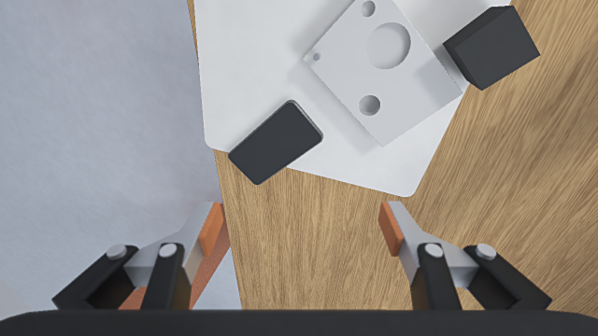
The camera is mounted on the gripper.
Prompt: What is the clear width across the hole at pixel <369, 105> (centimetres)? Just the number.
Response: 2.4

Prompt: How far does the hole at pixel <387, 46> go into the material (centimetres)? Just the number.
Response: 0.5

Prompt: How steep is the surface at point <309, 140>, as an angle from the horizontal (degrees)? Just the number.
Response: 0

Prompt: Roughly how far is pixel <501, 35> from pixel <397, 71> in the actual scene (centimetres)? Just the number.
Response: 8.4

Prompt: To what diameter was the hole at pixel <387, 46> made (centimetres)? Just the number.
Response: 4.3

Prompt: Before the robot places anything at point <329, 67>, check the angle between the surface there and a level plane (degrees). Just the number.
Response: 0

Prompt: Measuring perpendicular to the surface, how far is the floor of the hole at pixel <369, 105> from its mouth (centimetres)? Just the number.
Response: 1.3

